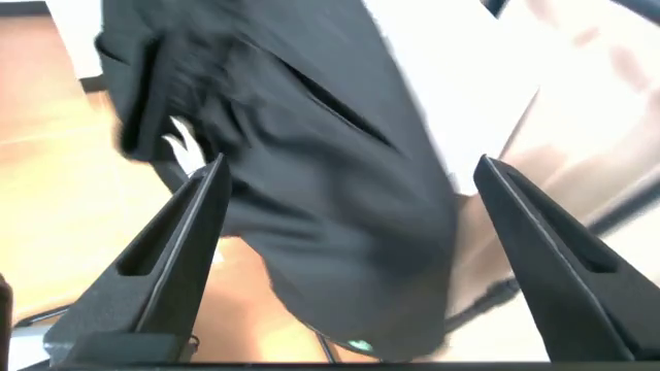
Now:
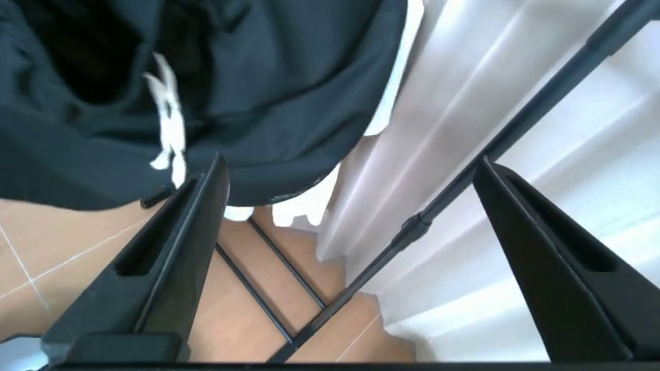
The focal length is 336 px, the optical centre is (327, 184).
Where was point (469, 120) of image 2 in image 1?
[572, 194]
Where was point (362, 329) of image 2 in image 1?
out of view
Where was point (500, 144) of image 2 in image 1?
[607, 222]
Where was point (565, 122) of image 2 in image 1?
out of view
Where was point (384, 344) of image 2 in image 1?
out of view
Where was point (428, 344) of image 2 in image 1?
out of view
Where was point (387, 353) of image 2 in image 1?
out of view
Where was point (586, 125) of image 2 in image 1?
out of view
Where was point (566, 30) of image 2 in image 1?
out of view
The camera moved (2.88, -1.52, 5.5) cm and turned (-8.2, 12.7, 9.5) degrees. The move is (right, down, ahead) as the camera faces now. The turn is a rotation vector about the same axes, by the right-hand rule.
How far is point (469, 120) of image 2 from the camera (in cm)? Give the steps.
In image 1: (572, 194)
Lens distortion: small
With the camera's turn undone = (572, 194) rotated by (8.2, -12.7, -9.5) degrees = (470, 117)
Shift in y = 117 − 120 = -3 px, too small to triangulate
Depth by eye ≈ 61.4 cm
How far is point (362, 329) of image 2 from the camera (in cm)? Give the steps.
In image 1: out of view, so can't triangulate
Depth by eye ≈ 119.4 cm
